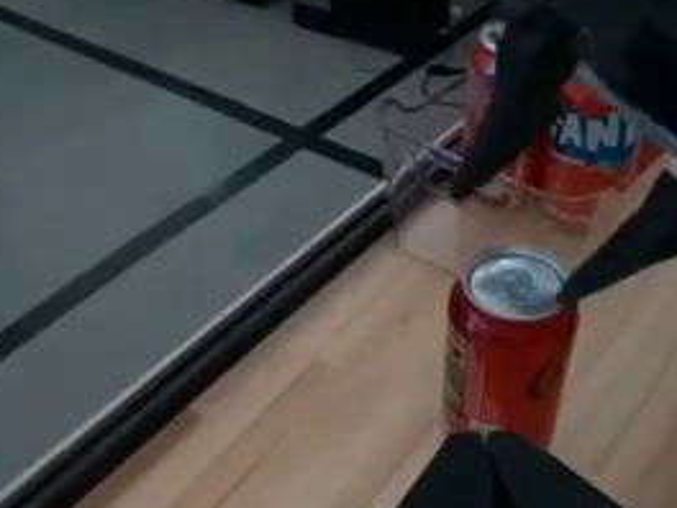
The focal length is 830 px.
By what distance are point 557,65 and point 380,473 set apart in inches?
9.47

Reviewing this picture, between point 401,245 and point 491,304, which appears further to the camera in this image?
point 401,245

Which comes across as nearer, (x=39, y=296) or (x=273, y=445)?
(x=273, y=445)

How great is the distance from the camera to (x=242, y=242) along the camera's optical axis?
2.04 meters

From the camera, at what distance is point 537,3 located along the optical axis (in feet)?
1.24

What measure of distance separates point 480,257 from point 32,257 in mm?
1795

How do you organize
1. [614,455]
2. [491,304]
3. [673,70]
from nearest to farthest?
[673,70] → [491,304] → [614,455]

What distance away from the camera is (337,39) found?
9.551ft

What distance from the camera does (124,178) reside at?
2.28 meters

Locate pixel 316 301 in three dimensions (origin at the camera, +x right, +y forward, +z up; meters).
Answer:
(-0.014, 0.586, -0.034)

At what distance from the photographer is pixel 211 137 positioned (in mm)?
2430

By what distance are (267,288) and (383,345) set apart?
3.55 inches

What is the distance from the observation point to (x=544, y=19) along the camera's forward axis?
1.231ft

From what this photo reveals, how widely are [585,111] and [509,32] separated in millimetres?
194

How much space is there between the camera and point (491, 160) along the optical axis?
15.86 inches

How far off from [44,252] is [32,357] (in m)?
0.35

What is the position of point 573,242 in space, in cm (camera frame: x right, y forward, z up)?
(17.6, 61.4, 0.8)

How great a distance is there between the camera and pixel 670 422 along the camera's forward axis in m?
0.48

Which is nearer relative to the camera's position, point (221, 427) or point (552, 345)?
point (552, 345)

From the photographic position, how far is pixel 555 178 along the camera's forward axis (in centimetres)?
59.9

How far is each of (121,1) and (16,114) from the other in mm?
806

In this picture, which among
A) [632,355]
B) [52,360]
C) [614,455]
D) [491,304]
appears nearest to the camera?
[491,304]

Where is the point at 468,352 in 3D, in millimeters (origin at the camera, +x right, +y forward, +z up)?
(65, 408, -49)
